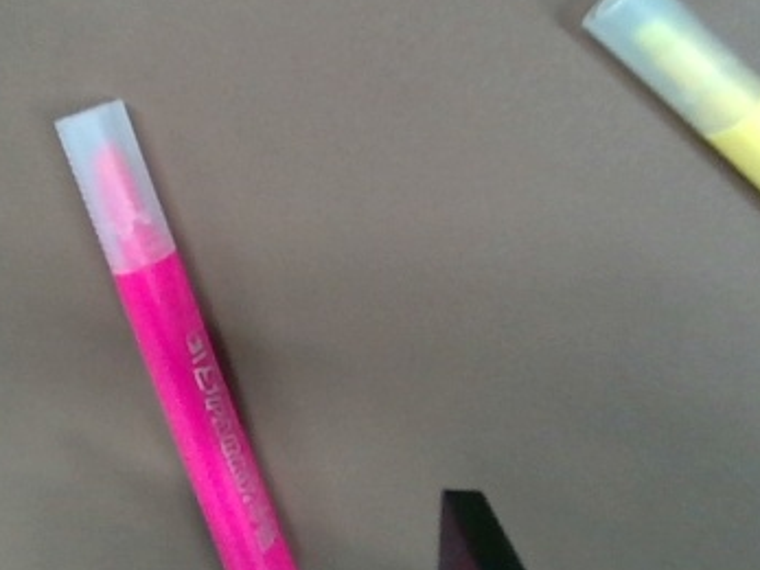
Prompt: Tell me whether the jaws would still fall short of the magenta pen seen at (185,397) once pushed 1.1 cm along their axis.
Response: Yes

